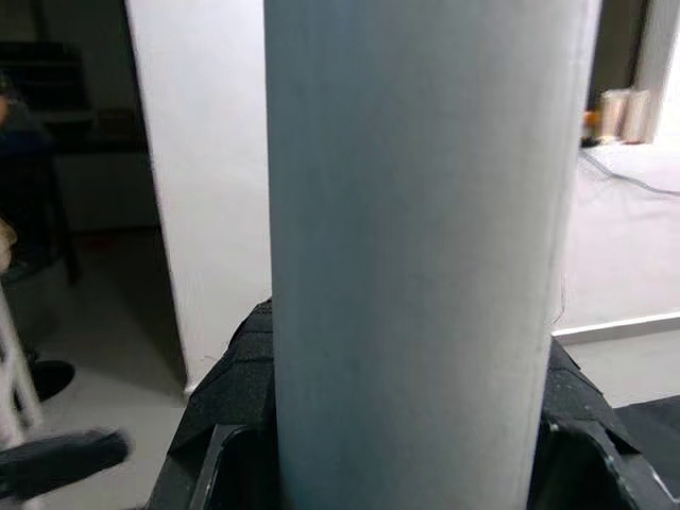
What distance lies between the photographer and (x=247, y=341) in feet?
0.243

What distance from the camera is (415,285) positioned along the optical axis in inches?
2.13

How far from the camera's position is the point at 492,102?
0.168 ft

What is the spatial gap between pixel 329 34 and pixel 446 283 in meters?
0.033

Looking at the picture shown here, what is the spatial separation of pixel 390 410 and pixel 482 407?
0.039 feet

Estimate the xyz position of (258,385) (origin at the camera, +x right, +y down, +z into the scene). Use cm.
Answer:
(-1.2, 2.0, 6.4)

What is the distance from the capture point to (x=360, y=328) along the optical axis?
54 mm

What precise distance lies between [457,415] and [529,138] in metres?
0.036

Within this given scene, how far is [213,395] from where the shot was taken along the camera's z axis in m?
0.064

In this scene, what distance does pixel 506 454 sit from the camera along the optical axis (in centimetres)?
5.7

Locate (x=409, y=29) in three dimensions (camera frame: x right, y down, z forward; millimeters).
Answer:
(8, -25, 49)

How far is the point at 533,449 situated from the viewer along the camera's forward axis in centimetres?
6.0

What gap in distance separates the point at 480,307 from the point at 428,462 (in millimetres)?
21

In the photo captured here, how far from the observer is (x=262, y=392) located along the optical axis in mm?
63

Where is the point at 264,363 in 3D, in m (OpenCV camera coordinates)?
(-0.012, 0.018, 0.069)

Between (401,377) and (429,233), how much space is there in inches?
0.72

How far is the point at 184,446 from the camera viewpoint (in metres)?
0.057
